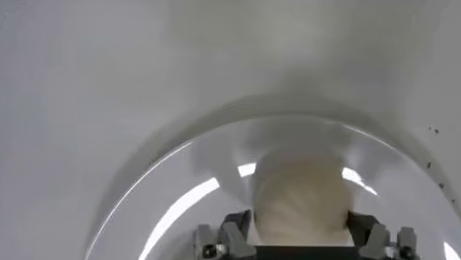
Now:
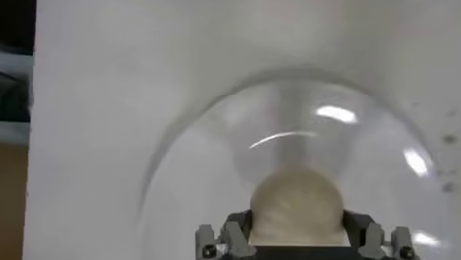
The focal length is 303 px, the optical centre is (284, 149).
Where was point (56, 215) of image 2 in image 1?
out of view
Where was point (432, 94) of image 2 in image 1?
[456, 118]
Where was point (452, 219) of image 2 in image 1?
out of view
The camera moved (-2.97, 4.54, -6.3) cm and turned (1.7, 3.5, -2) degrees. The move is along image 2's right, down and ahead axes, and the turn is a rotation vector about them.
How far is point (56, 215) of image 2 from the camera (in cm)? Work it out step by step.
In image 1: out of view, so can't triangulate
Estimated depth ≈ 27.6 cm
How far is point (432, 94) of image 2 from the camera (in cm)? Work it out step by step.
In image 1: (456, 118)
Lens distortion: small
Without the rotation = (456, 118) rotated by (-1.7, -3.5, 2) degrees = (433, 133)
Shift in y = 133 − 94 = 39 px
Pixels from centre = 133 − 149 = -16 px
Depth = (focal length × move down − pixels from centre × move ahead) / shift = (303 × 4.54 − (-16) × (-6.3)) / 39 = (1375.62 − 100.8) / 39 = 1274.82 / 39 = 32.7 cm
